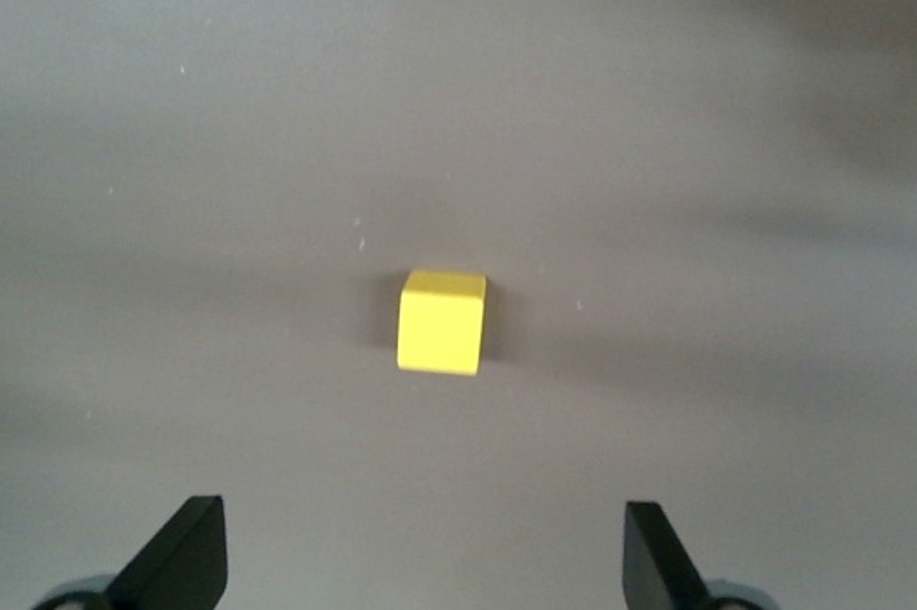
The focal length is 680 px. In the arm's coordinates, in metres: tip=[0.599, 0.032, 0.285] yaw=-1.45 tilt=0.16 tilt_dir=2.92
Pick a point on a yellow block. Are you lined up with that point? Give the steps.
Yellow block: pixel (442, 302)
Going straight down, the gripper lands at: (478, 245)
Error right in the picture ≈ -0.020 m
Error up in the picture ≈ -0.025 m
Picture right, in the arm's axes = (cos(yaw), sin(yaw)) = (cos(-1.45), sin(-1.45)) = (0.121, -0.993)
Picture up, in the arm's axes = (-sin(yaw), cos(yaw)) = (0.993, 0.121)
Move = error right * picture right + error up * picture up = -0.020 * (0.121, -0.993) + (-0.025) * (0.993, 0.121) = (-0.027, 0.017) m
Goal = tip + move = (0.599, 0.032) + (-0.027, 0.017) = (0.572, 0.049) m
Length of the move = sqrt((-0.027)^2 + 0.017^2) = 0.032 m
Lined up (within 0.02 m)? 0.032 >= 0.02, so no
